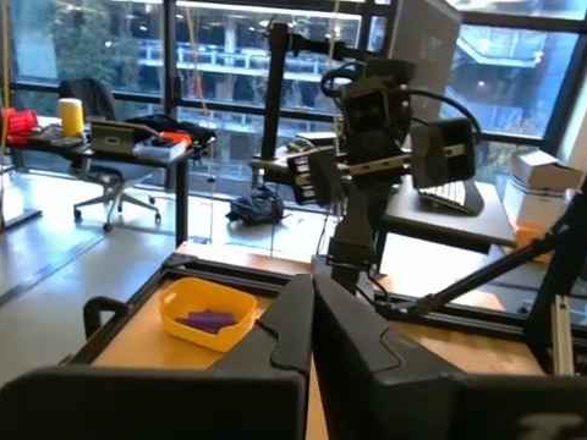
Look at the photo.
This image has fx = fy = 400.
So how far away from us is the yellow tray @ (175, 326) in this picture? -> 63.3 cm
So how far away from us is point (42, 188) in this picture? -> 361.9 cm
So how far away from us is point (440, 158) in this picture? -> 41.6 cm
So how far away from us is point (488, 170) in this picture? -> 338.3 cm
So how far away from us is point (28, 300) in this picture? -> 211.0 cm
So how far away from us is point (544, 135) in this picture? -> 322.9 cm
